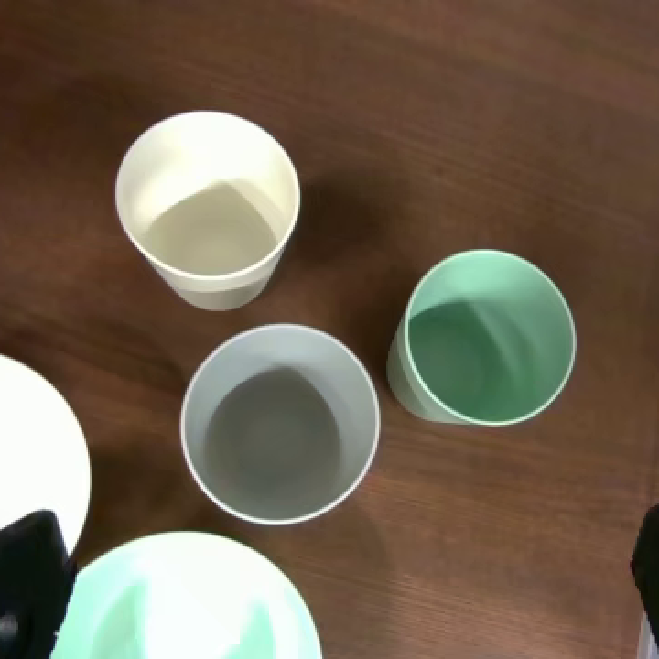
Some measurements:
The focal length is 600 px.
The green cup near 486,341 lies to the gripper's right.
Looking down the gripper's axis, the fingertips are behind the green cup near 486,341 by 22.0 centimeters.
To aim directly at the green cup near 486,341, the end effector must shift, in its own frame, down.
